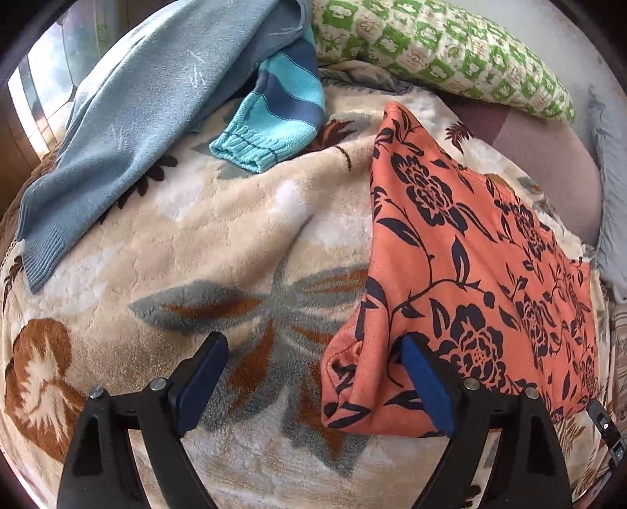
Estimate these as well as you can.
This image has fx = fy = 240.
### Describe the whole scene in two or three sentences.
A cream blanket with a brown and grey floral pattern is spread out, with an orange cloth with dark flowers lying on the right and blue knitwear at the upper left. Pillows, including a green and white patterned one, are at the back. Two dark gripper fingers reach in from the bottom.

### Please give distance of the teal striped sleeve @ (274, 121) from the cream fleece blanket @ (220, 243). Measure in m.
0.135 m

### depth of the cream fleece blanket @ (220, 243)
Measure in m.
0.139 m

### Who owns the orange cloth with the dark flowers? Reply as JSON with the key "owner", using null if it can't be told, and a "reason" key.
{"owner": null, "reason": "The photo can't show who owns the cloth."}

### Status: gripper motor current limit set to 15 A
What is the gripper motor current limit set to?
15 A

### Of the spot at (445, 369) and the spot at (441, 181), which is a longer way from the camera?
the spot at (441, 181)

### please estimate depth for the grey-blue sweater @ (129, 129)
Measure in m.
0.141 m

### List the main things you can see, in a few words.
Blanket, orange floral cloth, blue knitwear, pillows, gripper fingers

